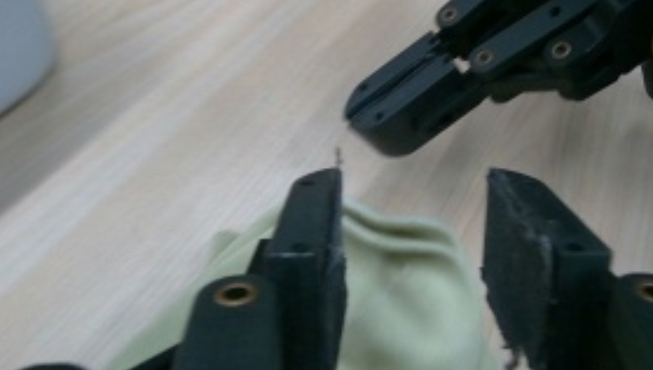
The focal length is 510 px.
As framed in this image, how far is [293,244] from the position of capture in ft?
0.247

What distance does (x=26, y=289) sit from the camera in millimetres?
164

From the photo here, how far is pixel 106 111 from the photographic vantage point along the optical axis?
0.674 feet

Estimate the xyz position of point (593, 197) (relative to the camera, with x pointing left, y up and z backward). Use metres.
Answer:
(-0.115, -0.006, -0.208)

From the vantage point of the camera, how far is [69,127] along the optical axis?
199mm

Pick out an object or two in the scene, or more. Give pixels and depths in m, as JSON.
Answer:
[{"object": "cloth", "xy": [410, 350], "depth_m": 0.165}]

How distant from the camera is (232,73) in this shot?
8.86 inches

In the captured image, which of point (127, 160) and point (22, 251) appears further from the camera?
point (127, 160)

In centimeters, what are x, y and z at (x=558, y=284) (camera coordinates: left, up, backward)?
(-3.3, -1.4, -6.9)

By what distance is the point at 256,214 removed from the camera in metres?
0.187

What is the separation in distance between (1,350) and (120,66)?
117 millimetres

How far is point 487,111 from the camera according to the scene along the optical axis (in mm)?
231

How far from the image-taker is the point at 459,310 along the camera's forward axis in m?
0.173

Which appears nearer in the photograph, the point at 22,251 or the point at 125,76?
the point at 22,251

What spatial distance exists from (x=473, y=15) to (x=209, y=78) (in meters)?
0.116

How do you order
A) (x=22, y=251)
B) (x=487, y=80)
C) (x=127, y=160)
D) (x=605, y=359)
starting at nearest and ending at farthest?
(x=605, y=359), (x=487, y=80), (x=22, y=251), (x=127, y=160)

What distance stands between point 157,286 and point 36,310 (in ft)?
0.112

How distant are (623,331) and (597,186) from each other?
17.4 cm
